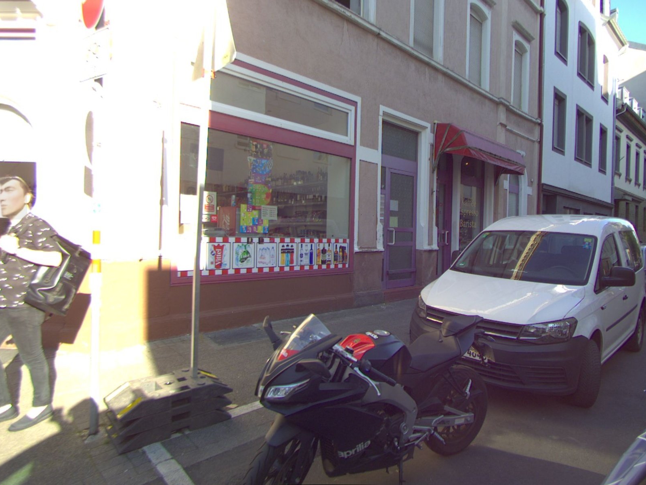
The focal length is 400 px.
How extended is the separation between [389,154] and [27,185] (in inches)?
256

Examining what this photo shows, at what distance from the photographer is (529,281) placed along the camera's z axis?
4018 mm

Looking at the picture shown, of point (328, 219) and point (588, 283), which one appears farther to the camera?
point (328, 219)

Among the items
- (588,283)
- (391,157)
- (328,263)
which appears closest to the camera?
(588,283)

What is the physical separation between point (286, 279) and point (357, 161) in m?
2.52

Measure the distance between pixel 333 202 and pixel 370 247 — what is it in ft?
3.58

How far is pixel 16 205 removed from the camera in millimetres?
2915

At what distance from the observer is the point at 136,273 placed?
4722mm

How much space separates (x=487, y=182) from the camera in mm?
11242

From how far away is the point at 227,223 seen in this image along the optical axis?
5967 millimetres

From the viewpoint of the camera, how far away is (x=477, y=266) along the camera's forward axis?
15.5 ft

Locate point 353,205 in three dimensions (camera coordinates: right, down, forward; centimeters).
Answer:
(57, -65, 736)

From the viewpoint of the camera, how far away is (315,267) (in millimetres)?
6770

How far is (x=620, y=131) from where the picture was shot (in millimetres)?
20950

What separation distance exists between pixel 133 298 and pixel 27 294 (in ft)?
5.96

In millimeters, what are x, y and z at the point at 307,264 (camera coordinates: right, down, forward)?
(-262, 344, 6682)

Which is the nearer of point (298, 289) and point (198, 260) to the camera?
point (198, 260)

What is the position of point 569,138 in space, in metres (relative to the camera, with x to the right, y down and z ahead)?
(9.58, -3.90, 15.38)

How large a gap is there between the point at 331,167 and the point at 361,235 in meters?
1.39

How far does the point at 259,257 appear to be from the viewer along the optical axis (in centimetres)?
607

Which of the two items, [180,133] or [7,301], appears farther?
[180,133]

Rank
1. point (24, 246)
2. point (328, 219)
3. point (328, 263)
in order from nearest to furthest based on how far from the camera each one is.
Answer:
point (24, 246)
point (328, 263)
point (328, 219)

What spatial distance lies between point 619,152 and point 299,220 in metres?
21.6
